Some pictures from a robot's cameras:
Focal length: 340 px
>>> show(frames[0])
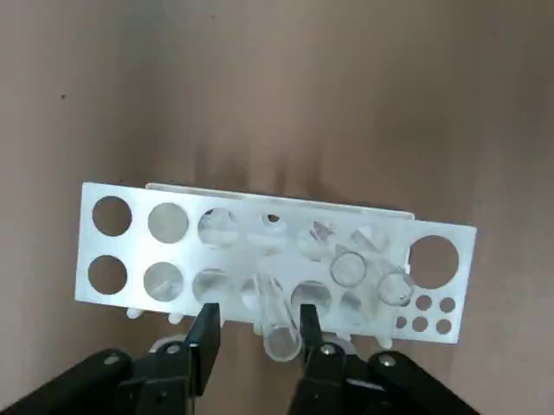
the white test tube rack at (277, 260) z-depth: 18.6 cm
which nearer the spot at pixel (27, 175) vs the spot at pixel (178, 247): the spot at pixel (178, 247)
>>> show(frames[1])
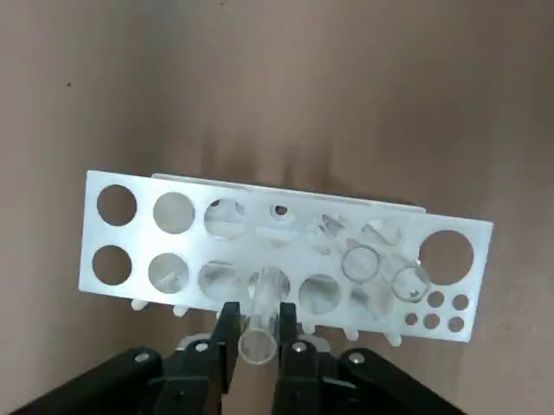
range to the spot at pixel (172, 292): 18.6 cm
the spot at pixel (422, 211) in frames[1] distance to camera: 26.5 cm
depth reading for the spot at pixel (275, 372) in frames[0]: 29.4 cm
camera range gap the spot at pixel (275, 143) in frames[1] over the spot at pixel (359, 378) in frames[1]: 17.6 cm
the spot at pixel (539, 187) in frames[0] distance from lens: 27.7 cm
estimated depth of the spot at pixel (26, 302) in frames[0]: 29.2 cm
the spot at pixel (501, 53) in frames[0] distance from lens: 26.9 cm
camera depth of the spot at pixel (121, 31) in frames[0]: 27.2 cm
